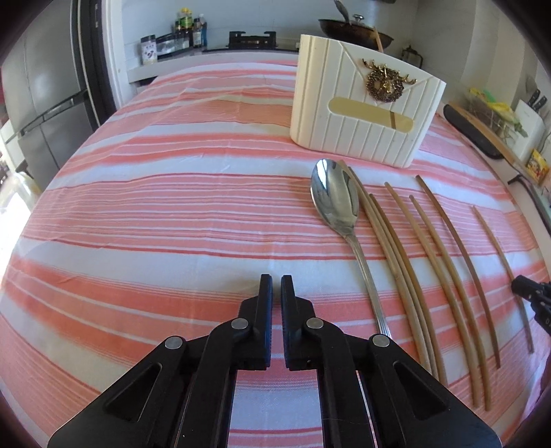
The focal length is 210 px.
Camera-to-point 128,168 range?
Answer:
Around 186mm
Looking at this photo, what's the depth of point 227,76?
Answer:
Around 412mm
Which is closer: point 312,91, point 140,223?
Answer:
Point 140,223
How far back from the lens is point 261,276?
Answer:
Around 121mm
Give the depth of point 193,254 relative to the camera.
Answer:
Around 134mm
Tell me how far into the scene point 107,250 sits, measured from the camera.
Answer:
Around 128mm
